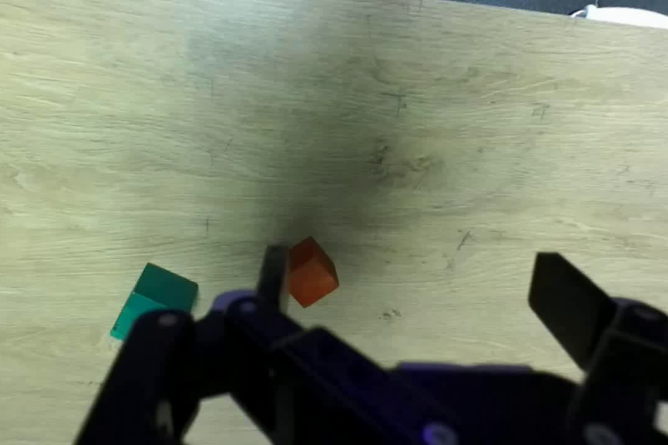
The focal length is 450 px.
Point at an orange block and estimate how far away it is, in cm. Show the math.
Pixel: (313, 279)
Edges: (290, 248), (323, 297)
Span in the image = √((323 − 290)² + (297 − 248)²) = 59 px
True span ≈ 5.3 cm
Distance from the camera = focal length × true span ÷ span in the image = 450 × 5.3 ÷ 59 = 40.4 cm
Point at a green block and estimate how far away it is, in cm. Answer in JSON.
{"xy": [156, 297], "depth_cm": 39.0}
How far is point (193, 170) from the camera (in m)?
0.381
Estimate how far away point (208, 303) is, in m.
0.435
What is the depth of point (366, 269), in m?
0.438
